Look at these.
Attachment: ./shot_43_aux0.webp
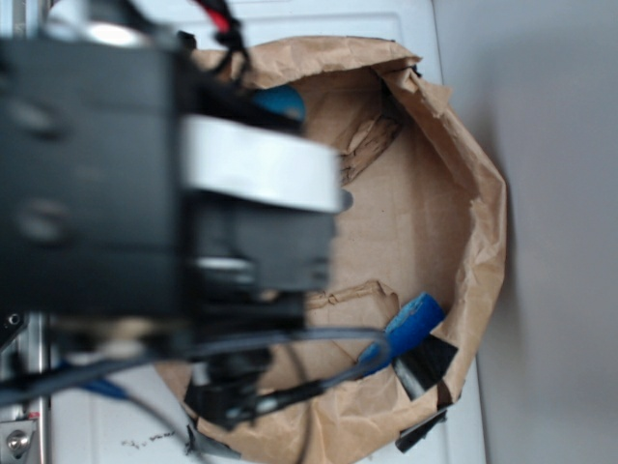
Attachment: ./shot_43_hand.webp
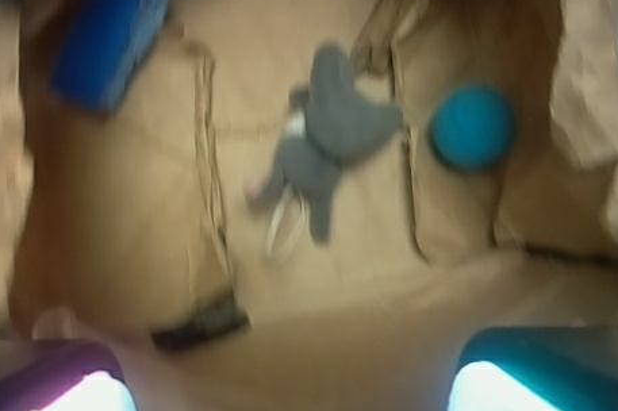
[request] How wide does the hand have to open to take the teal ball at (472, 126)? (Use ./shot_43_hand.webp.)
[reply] 3.9cm
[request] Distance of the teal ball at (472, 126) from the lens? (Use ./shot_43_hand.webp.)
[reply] 21.5cm
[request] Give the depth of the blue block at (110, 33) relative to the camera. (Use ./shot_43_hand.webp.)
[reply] 20.1cm
